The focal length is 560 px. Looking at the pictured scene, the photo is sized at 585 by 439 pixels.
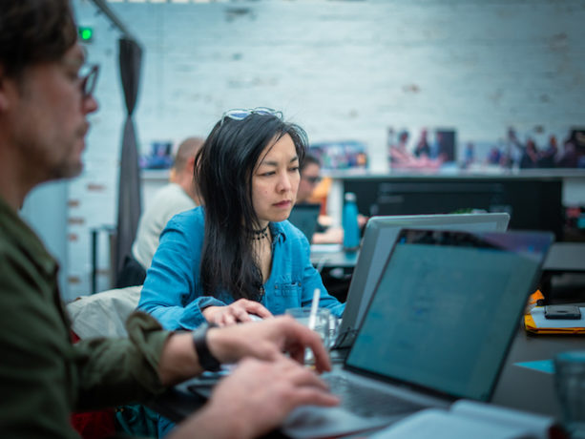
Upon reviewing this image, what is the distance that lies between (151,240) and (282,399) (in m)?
2.55

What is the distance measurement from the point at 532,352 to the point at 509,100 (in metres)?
5.39

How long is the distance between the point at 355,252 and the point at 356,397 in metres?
2.55

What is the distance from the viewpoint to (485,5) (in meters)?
6.02

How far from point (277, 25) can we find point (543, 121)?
3.04 meters

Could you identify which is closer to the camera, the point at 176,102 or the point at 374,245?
the point at 374,245

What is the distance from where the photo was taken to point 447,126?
238 inches

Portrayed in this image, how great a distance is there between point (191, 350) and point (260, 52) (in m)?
5.62

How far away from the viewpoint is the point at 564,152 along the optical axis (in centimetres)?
597

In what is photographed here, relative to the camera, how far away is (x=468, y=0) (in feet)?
19.8

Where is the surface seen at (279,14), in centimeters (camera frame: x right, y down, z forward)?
(-15, -224, 615)

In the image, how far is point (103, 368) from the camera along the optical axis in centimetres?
90

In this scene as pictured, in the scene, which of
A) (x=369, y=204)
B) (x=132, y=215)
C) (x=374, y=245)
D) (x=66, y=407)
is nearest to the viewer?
(x=66, y=407)

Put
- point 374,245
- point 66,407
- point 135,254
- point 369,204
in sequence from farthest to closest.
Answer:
1. point 369,204
2. point 135,254
3. point 374,245
4. point 66,407

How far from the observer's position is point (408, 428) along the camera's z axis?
2.26ft

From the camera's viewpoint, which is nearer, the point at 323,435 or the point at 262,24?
the point at 323,435

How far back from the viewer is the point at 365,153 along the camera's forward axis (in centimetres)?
607

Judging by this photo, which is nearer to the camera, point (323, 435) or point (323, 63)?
point (323, 435)

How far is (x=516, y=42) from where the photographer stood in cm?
600

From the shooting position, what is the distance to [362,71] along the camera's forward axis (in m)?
6.10

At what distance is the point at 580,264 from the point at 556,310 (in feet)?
4.97

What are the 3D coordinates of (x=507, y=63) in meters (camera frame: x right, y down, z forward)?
(2.30, -1.67, 6.01)

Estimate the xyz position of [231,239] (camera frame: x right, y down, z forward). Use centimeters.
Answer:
(-17, 6, 159)
